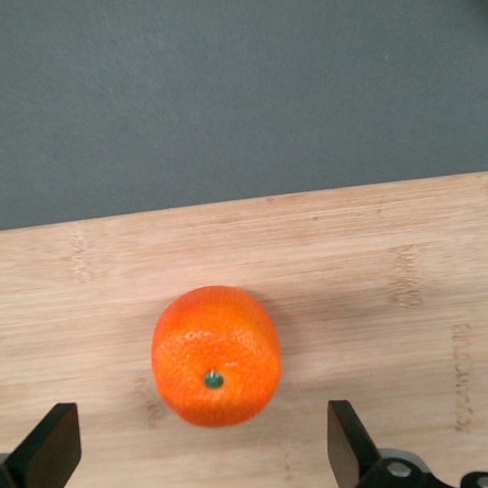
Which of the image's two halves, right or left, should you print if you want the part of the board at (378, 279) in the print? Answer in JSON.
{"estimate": "right"}
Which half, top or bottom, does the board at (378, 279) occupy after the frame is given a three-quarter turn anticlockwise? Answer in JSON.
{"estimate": "bottom"}
